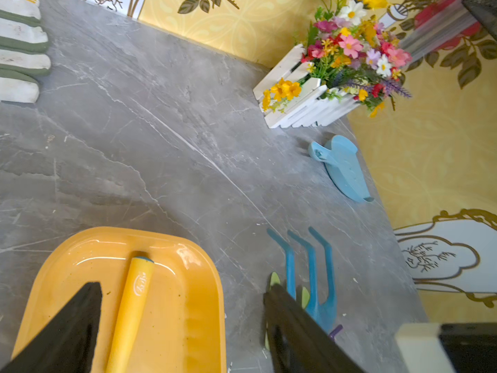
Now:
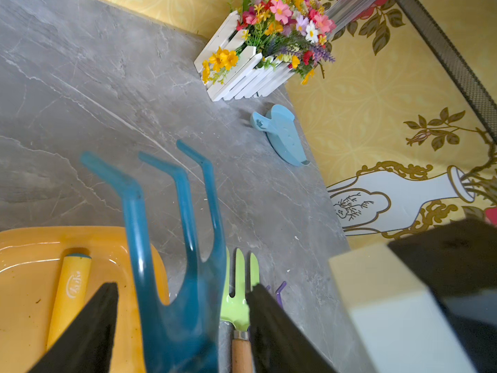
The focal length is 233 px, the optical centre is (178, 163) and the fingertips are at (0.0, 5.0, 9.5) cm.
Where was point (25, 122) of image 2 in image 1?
[108, 138]
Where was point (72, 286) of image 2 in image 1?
[138, 285]
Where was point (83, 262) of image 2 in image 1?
[148, 265]
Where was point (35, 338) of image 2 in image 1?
[104, 325]
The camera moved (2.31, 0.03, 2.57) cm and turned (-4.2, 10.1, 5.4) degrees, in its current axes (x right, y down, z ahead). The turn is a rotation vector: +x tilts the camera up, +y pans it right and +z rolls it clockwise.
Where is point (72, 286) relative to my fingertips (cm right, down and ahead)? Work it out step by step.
In image 1: (138, 285)
Lens distortion: small
With the camera's turn undone = (138, 285) rotated by (4.2, -10.1, -5.4) degrees = (107, 274)
Shift in x = 107 − 72 = 35 px
Pixels from centre = 107 − 178 = -71 px
Depth = (focal length × move right − pixels from centre × move ahead) ÷ shift = (233 × 2.31 − (-71) × 2.57) ÷ 35 = (538.23 − (-182.47)) ÷ 35 = 720.7 ÷ 35 = 20.6 cm
Right of the camera ≈ -9.3 cm
Down from the camera ≈ 10.2 cm
Offset = (right, down, depth) − fingertips = (-9.3, 10.2, 20.6) − (0.0, 5.0, 9.5) = (-9.3, 5.2, 11.1) cm
Between the fingers? no
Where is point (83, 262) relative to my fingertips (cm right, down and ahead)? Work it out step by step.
In image 1: (148, 265)
Lens distortion: small
With the camera's turn undone = (148, 265) rotated by (4.2, -10.1, -5.4) degrees = (116, 253)
Shift in x = 116 − 83 = 33 px
Pixels from centre = 116 − 178 = -62 px
Depth = (focal length × move right − pixels from centre × move ahead) ÷ shift = (233 × 2.31 − (-62) × 2.57) ÷ 33 = (538.23 − (-159.34)) ÷ 33 = 697.57 ÷ 33 = 21.1 cm
Right of the camera ≈ -8.6 cm
Down from the camera ≈ 8.3 cm
Offset = (right, down, depth) − fingertips = (-8.6, 8.3, 21.1) − (0.0, 5.0, 9.5) = (-8.6, 3.3, 11.6) cm
Between the fingers? no
